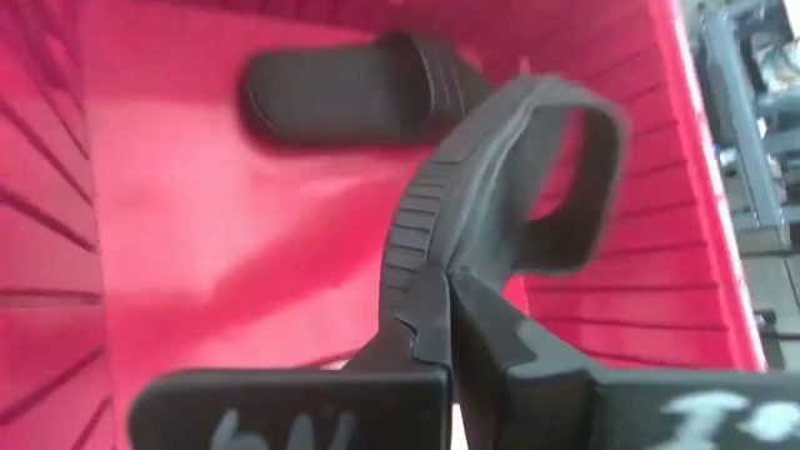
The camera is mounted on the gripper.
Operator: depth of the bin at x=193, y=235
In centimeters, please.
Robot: around 31.2 centimeters
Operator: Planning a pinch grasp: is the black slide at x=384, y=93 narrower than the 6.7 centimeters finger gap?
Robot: nope
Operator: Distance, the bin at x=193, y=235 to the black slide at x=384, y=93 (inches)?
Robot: around 8.4 inches
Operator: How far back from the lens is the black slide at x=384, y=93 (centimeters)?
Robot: around 39.1 centimeters
